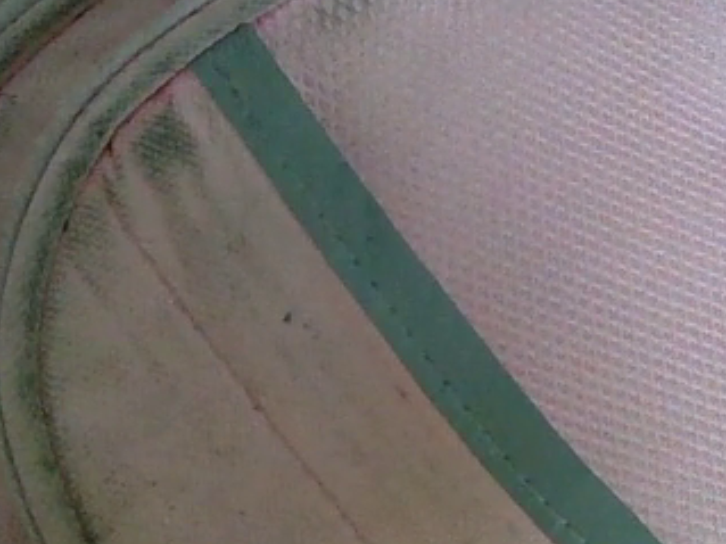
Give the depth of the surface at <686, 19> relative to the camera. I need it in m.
approximately 0.125 metres
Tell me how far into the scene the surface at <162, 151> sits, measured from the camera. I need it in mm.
approximately 111 millimetres
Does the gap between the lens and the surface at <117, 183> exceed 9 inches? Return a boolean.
false
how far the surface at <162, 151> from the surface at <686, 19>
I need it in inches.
approximately 3.0 inches
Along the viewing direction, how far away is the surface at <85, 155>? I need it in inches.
approximately 4.4 inches
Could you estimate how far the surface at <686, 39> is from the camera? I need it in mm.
approximately 124 millimetres
